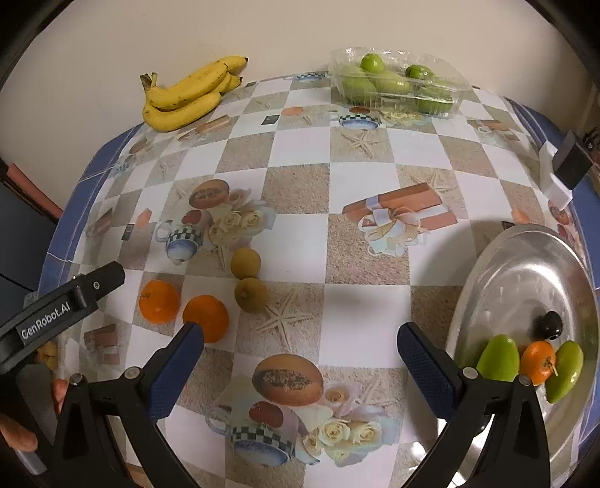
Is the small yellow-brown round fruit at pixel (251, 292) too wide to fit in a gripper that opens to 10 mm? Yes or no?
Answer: Yes
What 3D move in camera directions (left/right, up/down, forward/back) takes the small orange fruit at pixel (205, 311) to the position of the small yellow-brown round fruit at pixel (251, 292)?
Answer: Right 34 mm, then up 14 mm, then forward 5 mm
